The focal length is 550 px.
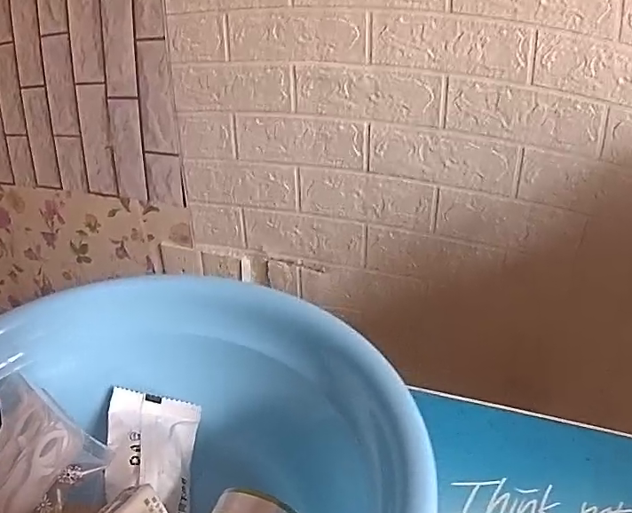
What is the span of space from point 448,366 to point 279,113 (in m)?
0.47

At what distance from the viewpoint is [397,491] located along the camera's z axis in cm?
17.3

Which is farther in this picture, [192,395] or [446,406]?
[446,406]

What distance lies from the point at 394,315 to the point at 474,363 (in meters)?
0.15

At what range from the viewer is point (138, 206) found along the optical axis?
928 millimetres

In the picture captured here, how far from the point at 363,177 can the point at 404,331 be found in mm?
254

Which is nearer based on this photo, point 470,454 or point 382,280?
point 470,454

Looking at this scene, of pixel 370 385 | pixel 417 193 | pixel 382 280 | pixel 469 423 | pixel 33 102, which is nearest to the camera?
pixel 370 385

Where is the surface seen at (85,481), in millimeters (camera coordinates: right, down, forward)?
(-114, 104, 230)

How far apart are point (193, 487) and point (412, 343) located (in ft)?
2.02

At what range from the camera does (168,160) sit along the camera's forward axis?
2.811ft

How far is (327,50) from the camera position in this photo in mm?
679

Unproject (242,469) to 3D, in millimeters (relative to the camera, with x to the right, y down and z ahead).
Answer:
(-40, 114, 276)

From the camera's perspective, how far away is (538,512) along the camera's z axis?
0.846 feet

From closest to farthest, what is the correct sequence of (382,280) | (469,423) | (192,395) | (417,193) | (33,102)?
(192,395), (469,423), (417,193), (382,280), (33,102)

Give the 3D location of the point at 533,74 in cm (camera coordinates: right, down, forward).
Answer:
(25.2, -23.1, 59.4)

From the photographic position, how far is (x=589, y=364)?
0.73 m

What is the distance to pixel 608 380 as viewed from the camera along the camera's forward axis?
2.382ft

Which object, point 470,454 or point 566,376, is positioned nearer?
point 470,454

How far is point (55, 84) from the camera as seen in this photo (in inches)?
33.93

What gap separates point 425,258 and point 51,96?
708 millimetres

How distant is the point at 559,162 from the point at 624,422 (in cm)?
43.6

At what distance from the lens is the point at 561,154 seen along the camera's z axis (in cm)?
62.4
